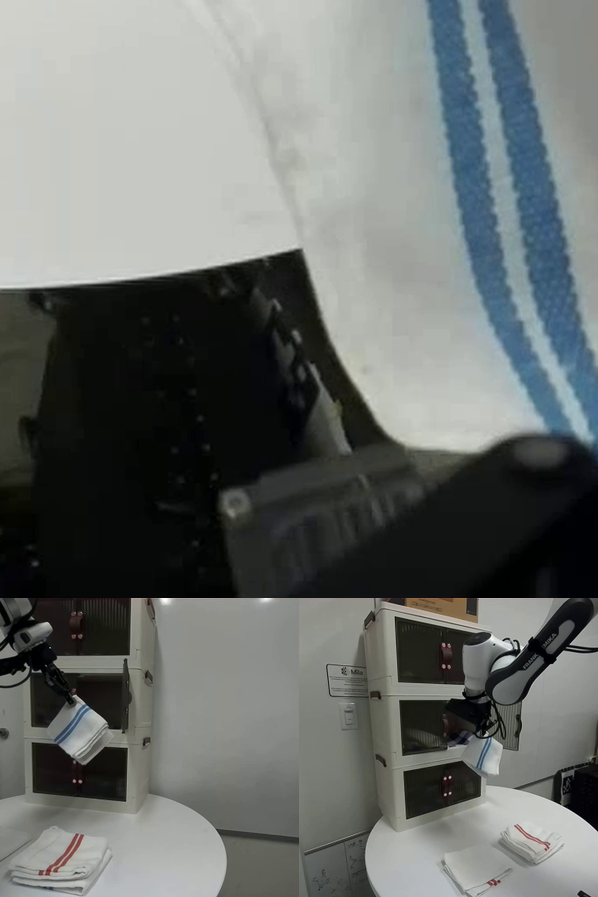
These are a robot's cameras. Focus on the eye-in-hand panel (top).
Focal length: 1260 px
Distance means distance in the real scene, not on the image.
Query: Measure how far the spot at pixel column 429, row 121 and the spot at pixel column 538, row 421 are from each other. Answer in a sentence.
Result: Measured in 3D, the distance from the spot at pixel column 429, row 121 to the spot at pixel column 538, row 421 is 47 mm.
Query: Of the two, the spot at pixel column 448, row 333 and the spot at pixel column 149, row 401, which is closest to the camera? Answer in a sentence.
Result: Between the spot at pixel column 149, row 401 and the spot at pixel column 448, row 333, the nearer to the camera turns out to be the spot at pixel column 448, row 333.
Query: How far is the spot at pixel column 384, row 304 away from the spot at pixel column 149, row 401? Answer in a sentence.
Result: The spot at pixel column 384, row 304 and the spot at pixel column 149, row 401 are 1898 mm apart.
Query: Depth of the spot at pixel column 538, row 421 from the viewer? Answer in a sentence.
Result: Judging by eye, the spot at pixel column 538, row 421 is 183 mm from the camera.
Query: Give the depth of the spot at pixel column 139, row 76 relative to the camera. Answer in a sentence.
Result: The camera depth at the spot at pixel column 139, row 76 is 642 mm.
